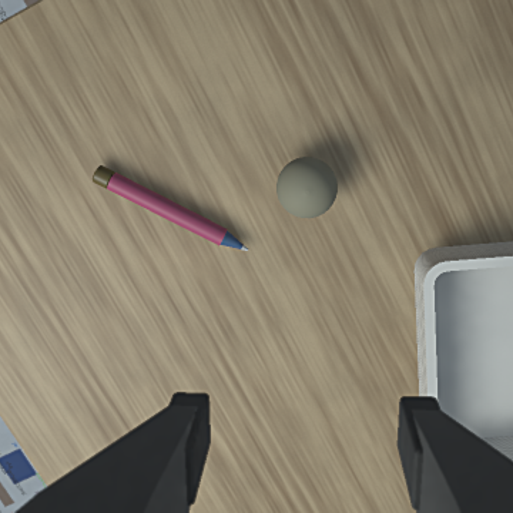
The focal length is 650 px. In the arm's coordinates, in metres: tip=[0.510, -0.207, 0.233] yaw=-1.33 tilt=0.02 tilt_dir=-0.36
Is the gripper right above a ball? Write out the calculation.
Ball: at (307, 187)
Spot straight below the gripper: (302, 196)
Error right in the picture: about 0.003 m
Error up in the picture: about 0.005 m
Picture right, in the arm's axes = (cos(yaw), sin(yaw)) = (cos(-1.33), sin(-1.33)) = (0.238, -0.971)
Picture up, in the arm's axes = (-sin(yaw), cos(yaw)) = (0.971, 0.238)
Move = error right * picture right + error up * picture up = 0.003 * (0.238, -0.971) + 0.005 * (0.971, 0.238) = (0.006, -0.002) m
New position = tip + move = (0.510, -0.207) + (0.006, -0.002) = (0.516, -0.209) m
Distance to move = sqrt(0.006^2 + (-0.002)^2) = 0.006 m
Lined up (within 0.02 m)? 0.006 < 0.02, so yes
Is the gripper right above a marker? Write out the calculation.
Marker: at (166, 208)
Spot straight below the gripper: (302, 196)
Error right in the picture: about -0.091 m
Error up in the picture: about -0.015 m
Picture right, in the arm's axes = (cos(yaw), sin(yaw)) = (cos(-1.33), sin(-1.33)) = (0.238, -0.971)
Picture up, in the arm's axes = (-sin(yaw), cos(yaw)) = (0.971, 0.238)
Move = error right * picture right + error up * picture up = -0.091 * (0.238, -0.971) + (-0.015) * (0.971, 0.238) = (-0.036, 0.085) m
New position = tip + move = (0.510, -0.207) + (-0.036, 0.085) = (0.474, -0.122) m
Distance to move = sqrt((-0.036)^2 + 0.085^2) = 0.092 m
Lined up (within 0.02 m)? 0.092 >= 0.02, so no
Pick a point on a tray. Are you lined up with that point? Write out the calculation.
Tray: at (506, 345)
Spot straight below the gripper: (302, 196)
Error right in the picture: about 0.148 m
Error up in the picture: about -0.113 m
Picture right, in the arm's axes = (cos(yaw), sin(yaw)) = (cos(-1.33), sin(-1.33)) = (0.238, -0.971)
Picture up, in the arm's axes = (-sin(yaw), cos(yaw)) = (0.971, 0.238)
Move = error right * picture right + error up * picture up = 0.148 * (0.238, -0.971) + (-0.113) * (0.971, 0.238) = (-0.074, -0.171) m
New position = tip + move = (0.510, -0.207) + (-0.074, -0.171) = (0.436, -0.378) m
Distance to move = sqrt((-0.074)^2 + (-0.171)^2) = 0.186 m
Lined up (within 0.02 m)? 0.186 >= 0.02, so no
